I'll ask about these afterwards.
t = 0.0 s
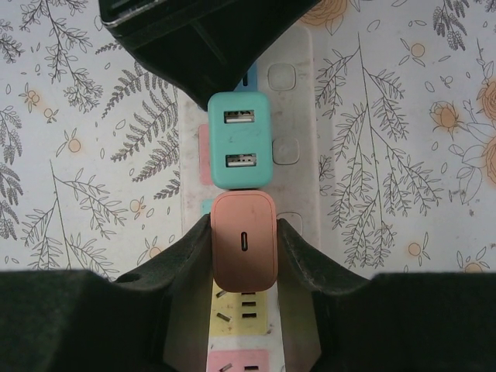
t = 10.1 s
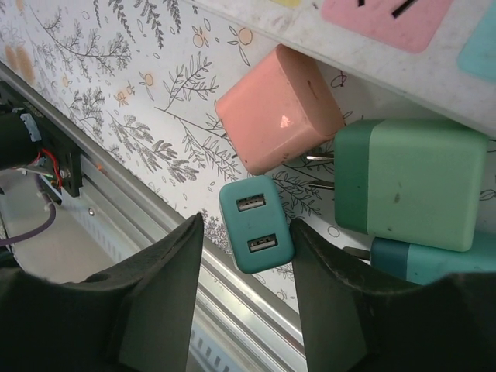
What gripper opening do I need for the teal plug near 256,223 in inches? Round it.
1 inch
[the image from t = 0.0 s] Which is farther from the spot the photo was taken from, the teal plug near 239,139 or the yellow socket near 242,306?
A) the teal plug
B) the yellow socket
B
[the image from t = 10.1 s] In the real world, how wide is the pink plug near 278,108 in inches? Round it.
2 inches
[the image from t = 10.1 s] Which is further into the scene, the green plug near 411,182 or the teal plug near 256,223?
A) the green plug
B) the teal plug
B
